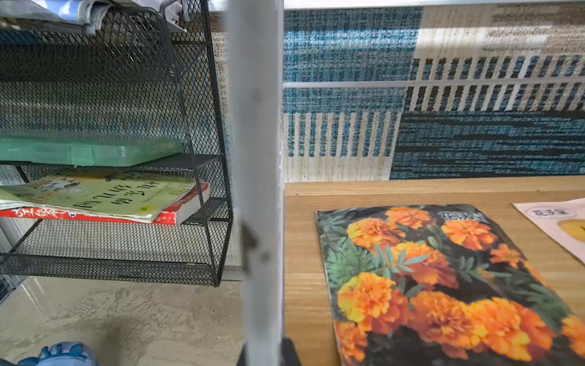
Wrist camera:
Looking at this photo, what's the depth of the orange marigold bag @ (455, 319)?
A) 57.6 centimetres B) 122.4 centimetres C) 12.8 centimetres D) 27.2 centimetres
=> C) 12.8 centimetres
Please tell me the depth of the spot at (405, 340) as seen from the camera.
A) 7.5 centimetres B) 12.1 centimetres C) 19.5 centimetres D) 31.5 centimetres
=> B) 12.1 centimetres
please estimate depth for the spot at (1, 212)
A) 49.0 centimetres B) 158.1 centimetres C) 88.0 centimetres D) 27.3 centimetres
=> D) 27.3 centimetres
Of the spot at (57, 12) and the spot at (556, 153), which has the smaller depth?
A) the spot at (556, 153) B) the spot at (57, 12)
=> B) the spot at (57, 12)
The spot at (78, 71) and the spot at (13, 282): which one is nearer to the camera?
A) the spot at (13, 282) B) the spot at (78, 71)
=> B) the spot at (78, 71)
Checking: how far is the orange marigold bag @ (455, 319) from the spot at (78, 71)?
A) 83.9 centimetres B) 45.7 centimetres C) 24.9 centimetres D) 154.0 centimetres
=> B) 45.7 centimetres
